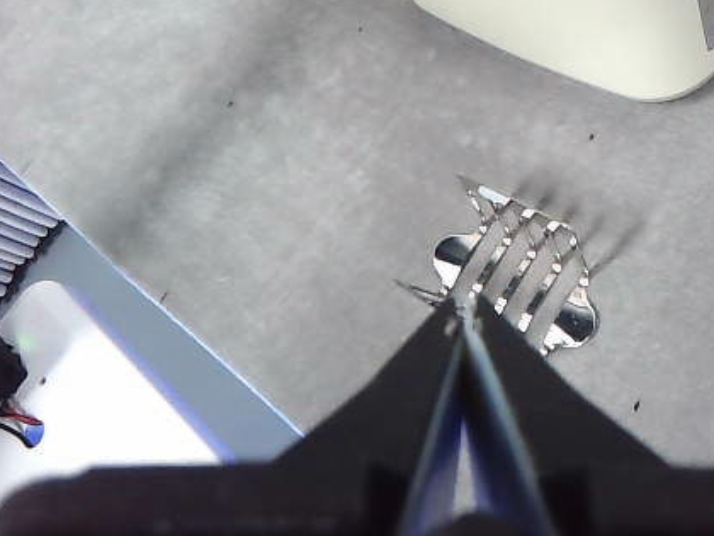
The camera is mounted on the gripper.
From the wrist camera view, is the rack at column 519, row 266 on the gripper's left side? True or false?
false
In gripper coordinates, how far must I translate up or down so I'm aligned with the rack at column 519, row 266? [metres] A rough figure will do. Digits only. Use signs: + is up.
-0.15
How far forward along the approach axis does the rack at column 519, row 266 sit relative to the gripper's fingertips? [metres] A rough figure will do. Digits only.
0.31
